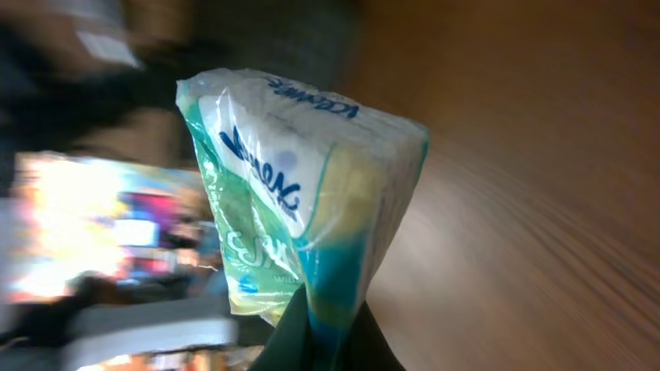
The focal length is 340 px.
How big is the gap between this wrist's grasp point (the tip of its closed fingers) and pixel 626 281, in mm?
230

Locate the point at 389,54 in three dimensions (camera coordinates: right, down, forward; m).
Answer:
(0.088, -0.184, 0.471)

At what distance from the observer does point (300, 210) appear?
71mm

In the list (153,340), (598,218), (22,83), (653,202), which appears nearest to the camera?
(653,202)

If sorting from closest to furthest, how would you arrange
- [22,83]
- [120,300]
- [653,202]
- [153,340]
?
[653,202] < [22,83] < [153,340] < [120,300]

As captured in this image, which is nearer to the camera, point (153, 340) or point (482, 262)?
point (482, 262)

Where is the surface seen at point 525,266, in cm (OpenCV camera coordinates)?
(16.4, 6.8, 27.4)

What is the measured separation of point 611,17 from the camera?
0.235 metres

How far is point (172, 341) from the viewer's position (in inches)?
18.49

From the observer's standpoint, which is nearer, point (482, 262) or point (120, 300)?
point (482, 262)

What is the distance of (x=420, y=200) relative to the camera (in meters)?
0.392

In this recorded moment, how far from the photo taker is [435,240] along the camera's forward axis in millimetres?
365

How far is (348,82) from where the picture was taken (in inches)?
22.52

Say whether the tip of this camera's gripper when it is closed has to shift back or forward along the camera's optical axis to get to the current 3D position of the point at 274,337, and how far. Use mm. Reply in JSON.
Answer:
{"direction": "back", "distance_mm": 28}

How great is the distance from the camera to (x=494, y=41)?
12.58 inches

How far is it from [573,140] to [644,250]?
0.283 feet

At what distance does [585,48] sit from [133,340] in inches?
23.13

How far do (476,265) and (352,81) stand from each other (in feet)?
1.182

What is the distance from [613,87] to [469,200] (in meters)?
0.142

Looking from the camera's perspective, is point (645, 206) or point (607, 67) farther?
point (607, 67)

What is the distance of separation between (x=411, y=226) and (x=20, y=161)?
410mm

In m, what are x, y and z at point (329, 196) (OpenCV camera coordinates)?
(0.000, 0.002, 0.067)

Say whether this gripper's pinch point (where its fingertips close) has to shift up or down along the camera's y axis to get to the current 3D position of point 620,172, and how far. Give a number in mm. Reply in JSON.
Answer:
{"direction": "up", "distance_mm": 43}

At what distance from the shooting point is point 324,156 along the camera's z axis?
6.8 cm

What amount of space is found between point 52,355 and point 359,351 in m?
0.504

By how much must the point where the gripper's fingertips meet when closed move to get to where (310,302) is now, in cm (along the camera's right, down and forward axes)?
(-0.3, -0.9, -2.2)

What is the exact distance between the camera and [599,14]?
0.242 m
